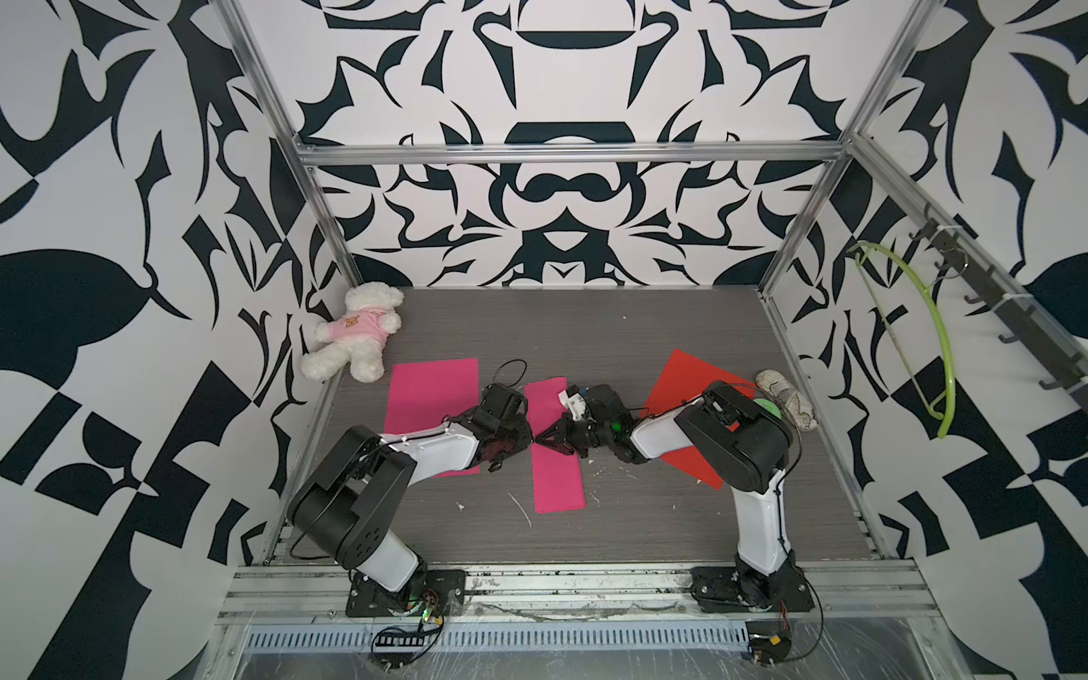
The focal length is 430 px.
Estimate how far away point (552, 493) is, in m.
0.865
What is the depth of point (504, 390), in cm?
74.9
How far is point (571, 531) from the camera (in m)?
0.827
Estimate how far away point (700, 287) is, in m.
1.280
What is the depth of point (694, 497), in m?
0.872
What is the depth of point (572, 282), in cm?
125.9
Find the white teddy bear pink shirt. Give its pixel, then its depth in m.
(357, 340), 1.015 m
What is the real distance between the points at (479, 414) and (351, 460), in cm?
27.9
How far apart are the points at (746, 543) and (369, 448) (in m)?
0.551
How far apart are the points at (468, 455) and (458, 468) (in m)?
0.026
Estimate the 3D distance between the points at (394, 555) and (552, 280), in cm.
84.1
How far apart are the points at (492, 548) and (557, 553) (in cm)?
12.6
